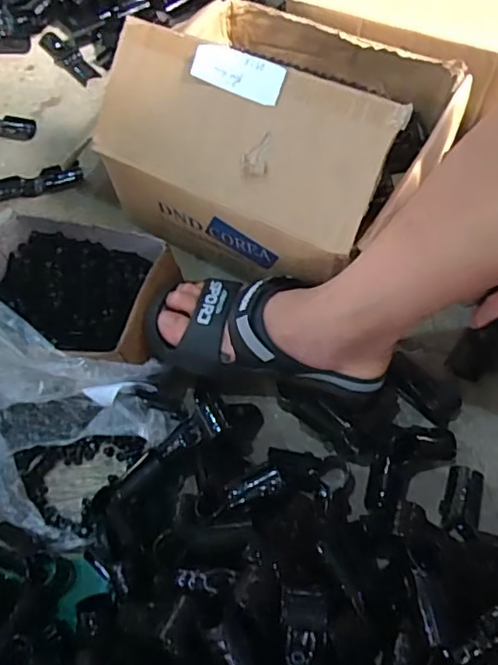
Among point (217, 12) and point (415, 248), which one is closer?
point (415, 248)

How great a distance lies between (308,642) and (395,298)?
25.9 cm

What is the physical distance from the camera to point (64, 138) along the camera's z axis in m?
0.786

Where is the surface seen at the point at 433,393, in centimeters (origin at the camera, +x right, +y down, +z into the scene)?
(18.8, 6.1, 58.1)

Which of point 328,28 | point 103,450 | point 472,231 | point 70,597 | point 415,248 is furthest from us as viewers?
point 328,28

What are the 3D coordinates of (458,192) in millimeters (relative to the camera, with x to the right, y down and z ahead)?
(140, -94, 381)

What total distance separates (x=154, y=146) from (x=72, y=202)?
21.6 centimetres

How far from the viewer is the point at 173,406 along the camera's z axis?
57.2 cm

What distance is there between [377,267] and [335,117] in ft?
0.510

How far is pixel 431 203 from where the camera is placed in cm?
40.4

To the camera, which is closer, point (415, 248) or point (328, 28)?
point (415, 248)

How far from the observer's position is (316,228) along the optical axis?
1.730 ft

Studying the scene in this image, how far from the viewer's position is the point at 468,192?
37.4 centimetres

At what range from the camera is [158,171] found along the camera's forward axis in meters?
0.581

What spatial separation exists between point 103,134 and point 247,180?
0.531 feet

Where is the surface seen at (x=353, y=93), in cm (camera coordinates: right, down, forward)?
(9.3, -21.1, 50.3)

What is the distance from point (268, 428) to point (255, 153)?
27.5 centimetres

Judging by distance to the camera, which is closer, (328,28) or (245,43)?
(328,28)

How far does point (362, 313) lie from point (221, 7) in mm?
456

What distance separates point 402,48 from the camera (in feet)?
2.104

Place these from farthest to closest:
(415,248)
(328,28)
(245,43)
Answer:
(245,43), (328,28), (415,248)

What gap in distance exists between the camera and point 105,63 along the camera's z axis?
843 mm

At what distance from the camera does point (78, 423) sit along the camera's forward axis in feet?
1.939
